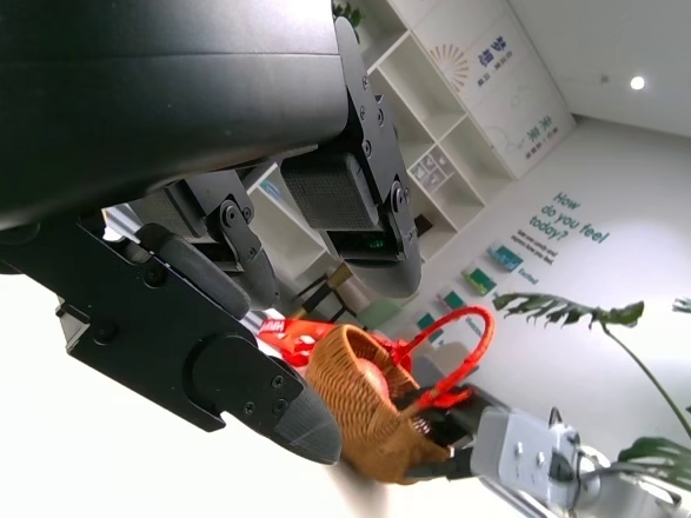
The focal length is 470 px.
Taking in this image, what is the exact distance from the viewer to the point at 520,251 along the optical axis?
358.8 cm

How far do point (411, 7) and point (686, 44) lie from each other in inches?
68.47

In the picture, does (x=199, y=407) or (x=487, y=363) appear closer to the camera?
(x=199, y=407)

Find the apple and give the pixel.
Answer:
(370, 379)

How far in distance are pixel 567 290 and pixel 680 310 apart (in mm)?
1216

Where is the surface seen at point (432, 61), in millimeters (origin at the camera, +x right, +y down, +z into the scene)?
(663, -1506, 3534)

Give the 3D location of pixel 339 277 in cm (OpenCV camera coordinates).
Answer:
(-3.9, 11.7, 302.3)

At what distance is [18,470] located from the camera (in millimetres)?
225

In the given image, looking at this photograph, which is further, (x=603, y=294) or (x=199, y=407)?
(x=603, y=294)

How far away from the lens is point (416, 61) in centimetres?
366.5

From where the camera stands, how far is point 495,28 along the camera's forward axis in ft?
11.557

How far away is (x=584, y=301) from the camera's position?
3.000m

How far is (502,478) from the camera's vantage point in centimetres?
33.2

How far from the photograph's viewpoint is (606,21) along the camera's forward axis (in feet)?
9.323

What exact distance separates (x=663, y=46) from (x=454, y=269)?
206.4cm

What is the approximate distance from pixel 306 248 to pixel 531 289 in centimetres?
189.2

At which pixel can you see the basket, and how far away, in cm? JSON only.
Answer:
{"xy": [367, 424], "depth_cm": 46.4}

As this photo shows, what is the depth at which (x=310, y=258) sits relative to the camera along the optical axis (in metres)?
4.202
